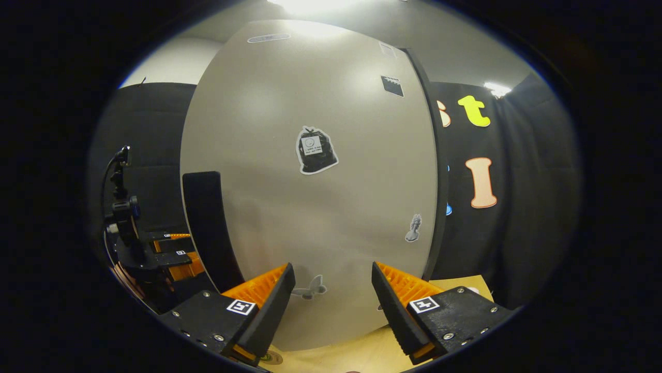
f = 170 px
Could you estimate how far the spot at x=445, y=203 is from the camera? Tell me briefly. Depth: 24.7 cm.
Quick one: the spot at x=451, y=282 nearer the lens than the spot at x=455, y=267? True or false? True
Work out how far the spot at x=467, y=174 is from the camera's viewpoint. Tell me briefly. About 71.0 cm from the camera.
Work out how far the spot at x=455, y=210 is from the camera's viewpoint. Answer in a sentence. The camera is 72.2 cm from the spot at x=455, y=210.
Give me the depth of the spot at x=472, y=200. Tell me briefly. 67.8 cm from the camera.
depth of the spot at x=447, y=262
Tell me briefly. Somewhere near 68.9 cm.
